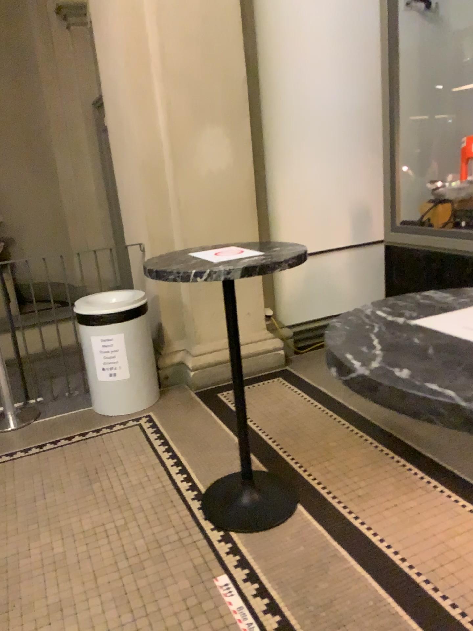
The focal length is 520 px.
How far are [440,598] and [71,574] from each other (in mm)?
1328

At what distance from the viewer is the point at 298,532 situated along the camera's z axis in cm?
208

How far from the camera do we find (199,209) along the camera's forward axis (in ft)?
11.2

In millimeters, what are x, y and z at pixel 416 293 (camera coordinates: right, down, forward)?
(408, -34, 1168)

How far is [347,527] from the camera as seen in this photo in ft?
6.84

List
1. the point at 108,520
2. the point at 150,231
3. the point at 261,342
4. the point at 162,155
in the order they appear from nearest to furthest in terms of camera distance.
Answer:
the point at 108,520 < the point at 162,155 < the point at 150,231 < the point at 261,342

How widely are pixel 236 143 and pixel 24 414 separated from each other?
89.3 inches

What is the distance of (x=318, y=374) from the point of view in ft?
11.8

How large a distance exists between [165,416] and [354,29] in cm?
317

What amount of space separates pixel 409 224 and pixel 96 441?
2.21 meters

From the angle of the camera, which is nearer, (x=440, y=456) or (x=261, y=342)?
(x=440, y=456)

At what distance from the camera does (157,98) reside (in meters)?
3.16

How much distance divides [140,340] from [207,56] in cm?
182

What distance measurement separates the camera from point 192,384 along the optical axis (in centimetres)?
362

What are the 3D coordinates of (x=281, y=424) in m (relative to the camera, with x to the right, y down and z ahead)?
(0.26, 0.66, 2.99)

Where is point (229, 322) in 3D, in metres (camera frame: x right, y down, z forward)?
(-0.03, 0.06, 2.31)

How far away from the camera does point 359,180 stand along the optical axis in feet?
13.8

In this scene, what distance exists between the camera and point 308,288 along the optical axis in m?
4.20

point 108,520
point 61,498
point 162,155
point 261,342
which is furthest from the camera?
point 261,342

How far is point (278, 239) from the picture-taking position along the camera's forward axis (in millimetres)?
4016

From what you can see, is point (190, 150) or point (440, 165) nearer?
point (190, 150)

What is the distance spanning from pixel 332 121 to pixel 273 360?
1.89 m

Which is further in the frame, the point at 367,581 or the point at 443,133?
the point at 443,133
